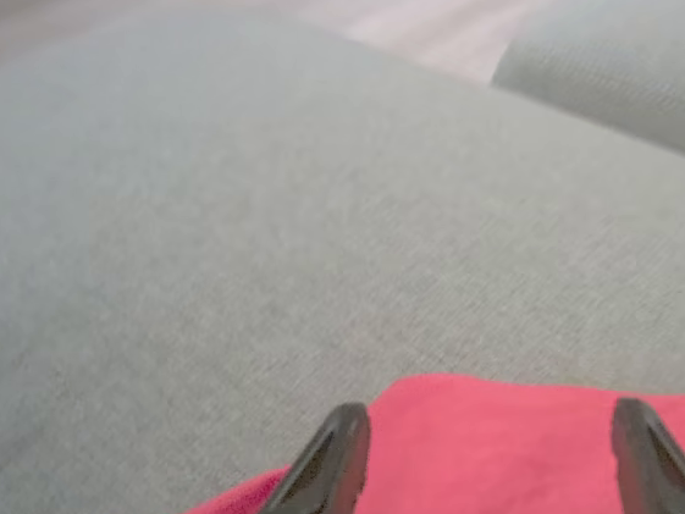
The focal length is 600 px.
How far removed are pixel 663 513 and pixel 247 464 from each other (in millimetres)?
168

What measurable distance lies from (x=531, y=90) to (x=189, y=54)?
0.919ft

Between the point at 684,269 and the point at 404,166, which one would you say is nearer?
the point at 684,269

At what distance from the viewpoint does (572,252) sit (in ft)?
0.887

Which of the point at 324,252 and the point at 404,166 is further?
the point at 404,166

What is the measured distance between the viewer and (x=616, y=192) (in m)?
0.308

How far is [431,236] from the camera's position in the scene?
291 mm

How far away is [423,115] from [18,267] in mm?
233

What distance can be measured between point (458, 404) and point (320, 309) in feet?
0.263

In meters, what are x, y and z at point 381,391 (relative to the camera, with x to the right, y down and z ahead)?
(0.014, 0.050, 0.226)

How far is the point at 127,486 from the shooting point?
0.725 ft

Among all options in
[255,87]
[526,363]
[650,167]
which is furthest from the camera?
[255,87]

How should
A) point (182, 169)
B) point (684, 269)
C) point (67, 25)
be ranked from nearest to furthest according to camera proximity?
1. point (684, 269)
2. point (182, 169)
3. point (67, 25)

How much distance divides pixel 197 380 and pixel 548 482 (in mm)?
142

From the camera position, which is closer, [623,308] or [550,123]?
[623,308]

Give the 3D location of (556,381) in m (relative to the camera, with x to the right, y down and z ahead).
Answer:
(0.079, 0.046, 0.213)

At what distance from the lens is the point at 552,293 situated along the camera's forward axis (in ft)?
0.822

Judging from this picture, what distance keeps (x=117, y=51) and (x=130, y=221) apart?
236mm

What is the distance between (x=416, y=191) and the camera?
32.3cm

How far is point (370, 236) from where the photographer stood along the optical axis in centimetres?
29.8

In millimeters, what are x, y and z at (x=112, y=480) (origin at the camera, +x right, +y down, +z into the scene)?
(-81, 79, 224)

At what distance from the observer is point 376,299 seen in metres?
0.263

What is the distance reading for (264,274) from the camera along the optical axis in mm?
288
